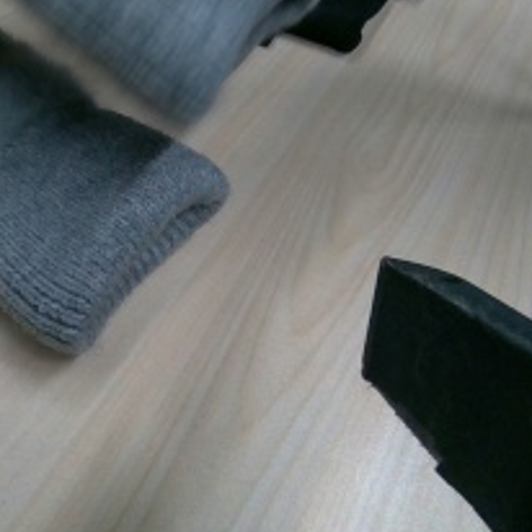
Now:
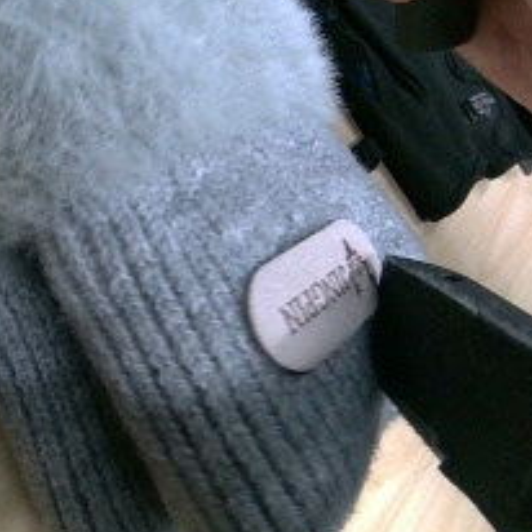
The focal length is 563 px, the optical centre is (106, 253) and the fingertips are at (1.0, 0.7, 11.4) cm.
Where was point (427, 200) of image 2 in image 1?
[331, 37]
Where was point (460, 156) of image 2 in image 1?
out of view
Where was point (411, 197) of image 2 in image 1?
[319, 40]
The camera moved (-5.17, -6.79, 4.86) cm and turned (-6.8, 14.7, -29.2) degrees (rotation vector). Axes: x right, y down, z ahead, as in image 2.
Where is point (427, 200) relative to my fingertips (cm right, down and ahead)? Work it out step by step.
Match in image 1: (331, 37)
Lens distortion: small
With the camera's turn undone = (331, 37) rotated by (6.8, -14.7, 29.2) degrees = (274, 81)
Disparity in x = 274 - 427 = -153 px
Pixels from centre = 274 - 106 = 168 px
Depth = (focal length * move right - pixels from centre * move ahead) / disparity = (563 * (-5.17) - 168 * 4.86) / (-153) = (-2910.71 - 816.48) / (-153) = -3727.19 / (-153) = 24.4 cm
Right of the camera ≈ 14.1 cm
Down from the camera ≈ -2.3 cm
Offset = (right, down, depth) - fingertips = (14.1, -2.3, 24.4) - (1.0, 0.7, 11.4) = (13.1, -3.0, 13.0) cm
Between the fingers? no
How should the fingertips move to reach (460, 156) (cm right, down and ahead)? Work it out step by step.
Match in image 1: out of view, so can't triangulate
Estimated depth ≈ 27.3 cm
Right of the camera ≈ 17.4 cm
Down from the camera ≈ -4.8 cm
Offset = (right, down, depth) - fingertips = (17.4, -4.8, 27.3) - (1.0, 0.7, 11.4) = (16.4, -5.5, 15.9) cm
Between the fingers? no
